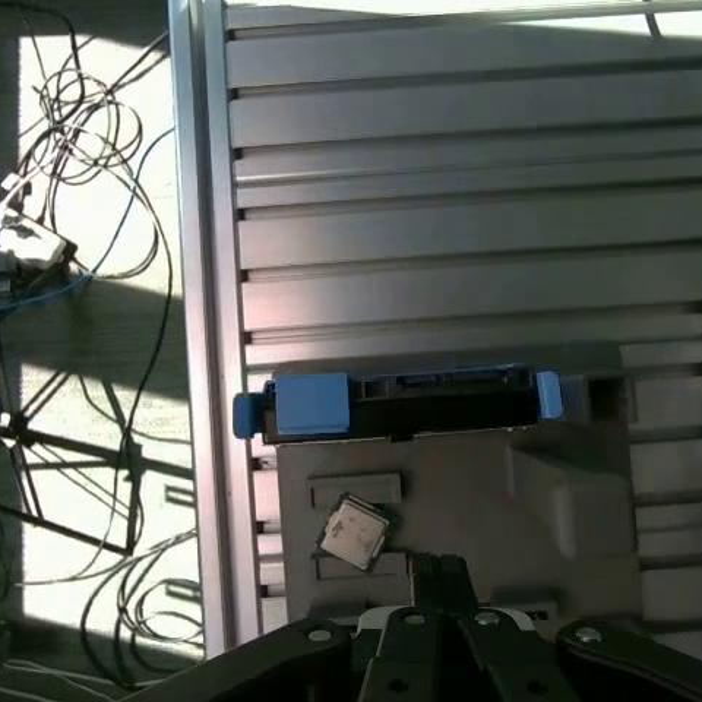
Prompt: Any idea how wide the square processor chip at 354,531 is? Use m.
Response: about 0.04 metres

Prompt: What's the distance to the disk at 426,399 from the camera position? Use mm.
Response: about 210 millimetres

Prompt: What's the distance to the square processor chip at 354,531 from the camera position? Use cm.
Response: about 34 centimetres

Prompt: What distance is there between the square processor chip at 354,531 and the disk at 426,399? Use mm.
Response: about 162 millimetres

